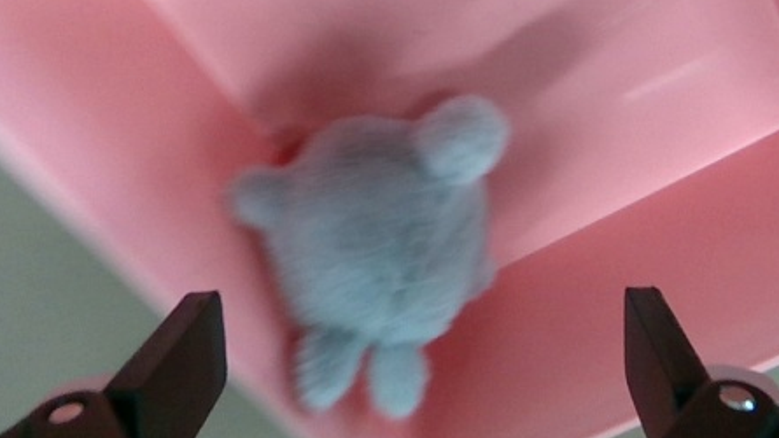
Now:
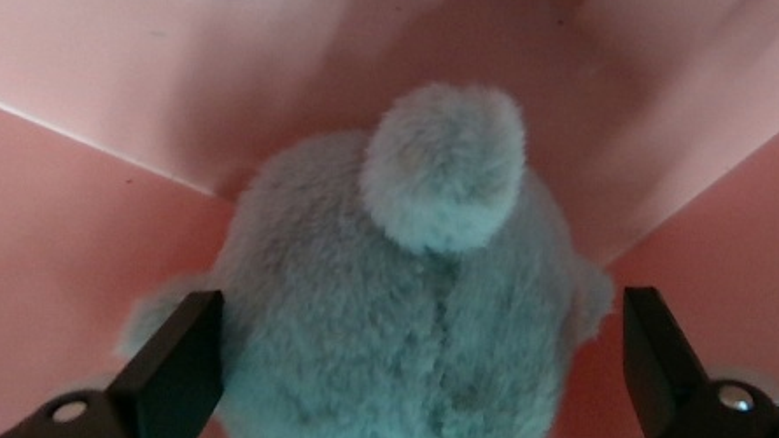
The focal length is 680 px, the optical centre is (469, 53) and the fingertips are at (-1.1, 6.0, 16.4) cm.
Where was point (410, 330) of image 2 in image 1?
[414, 217]
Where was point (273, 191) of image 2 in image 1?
[349, 130]
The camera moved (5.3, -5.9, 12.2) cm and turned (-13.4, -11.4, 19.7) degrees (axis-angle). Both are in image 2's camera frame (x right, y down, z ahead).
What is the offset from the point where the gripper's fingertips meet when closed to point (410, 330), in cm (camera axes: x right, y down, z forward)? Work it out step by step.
In image 1: (414, 217)
Lens distortion: small
Corrected for the turn = (414, 217) rotated by (13.4, 11.4, -19.7) degrees = (578, 44)
Parallax in y = 44 - 330 = -286 px
Pixels from centre = 44 - 53 = -9 px
Depth = (focal length * move down - pixels from centre * move ahead) / parallax = (680 * (-5.9) - (-9) * 12.2) / (-286) = (-4012 - (-109.8)) / (-286) = -3902.2 / (-286) = 13.6 cm
Right of the camera = (x - centre x) * depth / focal length = (410 - 469) * 13.6 / 680 = -1.2 cm
Down from the camera = (y - centre y) * depth / focal length = (330 - 53) * 13.6 / 680 = 5.5 cm
From the fingertips = (right, down, depth) - fingertips = (-1.2, 5.5, 13.6) - (-1.1, 6.0, 16.4) = (-0.1, -0.5, -2.8) cm
Would the fingertips close on that exact spot? maybe
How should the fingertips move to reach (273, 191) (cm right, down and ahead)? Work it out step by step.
In image 1: (349, 130)
Lens distortion: small
Corrected for the turn = (349, 130) rotated by (13.4, 11.4, -19.7) degrees = (489, -15)
Parallax in x = 489 - 273 = 216 px
Pixels from centre = 489 - 469 = 20 px
Depth = (focal length * move right - pixels from centre * move ahead) / parallax = (680 * 5.3 - 20 * 12.2) / 216 = (3604 - 244) / 216 = 3360 / 216 = 15.6 cm
Right of the camera = (x - centre x) * depth / focal length = (273 - 469) * 15.6 / 680 = -4.5 cm
Down from the camera = (y - centre y) * depth / focal length = (191 - 53) * 15.6 / 680 = 3.2 cm
From the fingertips = (right, down, depth) - fingertips = (-4.5, 3.2, 15.6) - (-1.1, 6.0, 16.4) = (-3.4, -2.8, -0.8) cm
Would the fingertips close on that exact spot? no
